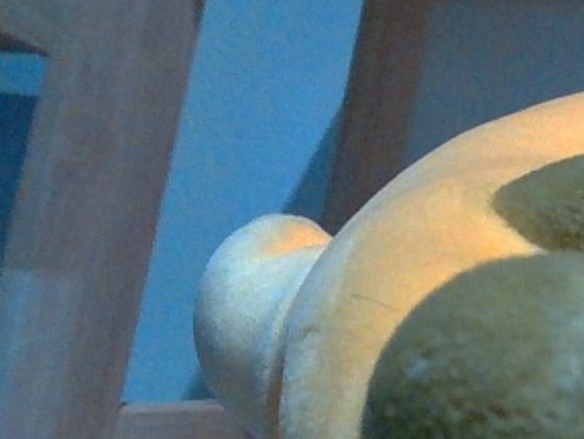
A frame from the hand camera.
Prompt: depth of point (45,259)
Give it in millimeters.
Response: Somewhere near 356 mm.

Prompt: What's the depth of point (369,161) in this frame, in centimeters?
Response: About 57.8 cm from the camera.

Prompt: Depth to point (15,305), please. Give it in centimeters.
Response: Roughly 35.0 cm.

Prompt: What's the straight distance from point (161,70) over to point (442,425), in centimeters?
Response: ~35.4 cm

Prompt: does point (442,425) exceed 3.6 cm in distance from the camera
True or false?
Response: true

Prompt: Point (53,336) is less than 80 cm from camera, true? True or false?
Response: true

